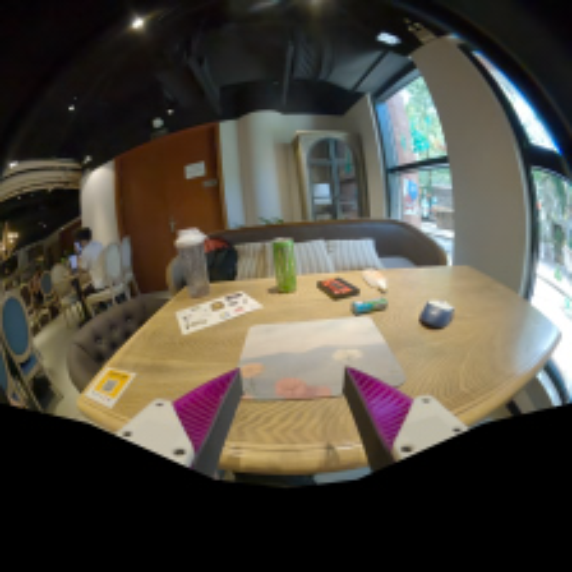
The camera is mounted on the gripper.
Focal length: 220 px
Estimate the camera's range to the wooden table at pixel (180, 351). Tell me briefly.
Estimated at 1.3 feet.
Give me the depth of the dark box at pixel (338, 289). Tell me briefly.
That's 1.9 feet.
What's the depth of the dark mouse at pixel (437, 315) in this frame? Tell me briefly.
1.2 feet from the camera.
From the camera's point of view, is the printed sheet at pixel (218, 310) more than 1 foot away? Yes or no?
Yes.
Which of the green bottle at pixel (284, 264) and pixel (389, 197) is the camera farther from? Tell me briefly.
Farther: pixel (389, 197)
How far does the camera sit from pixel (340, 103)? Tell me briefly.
It's about 7.9 feet away.
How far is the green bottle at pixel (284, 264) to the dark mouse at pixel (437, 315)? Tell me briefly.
roughly 1.4 feet
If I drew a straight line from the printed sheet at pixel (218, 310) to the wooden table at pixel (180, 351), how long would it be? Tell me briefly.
I'd say 0.6 feet.
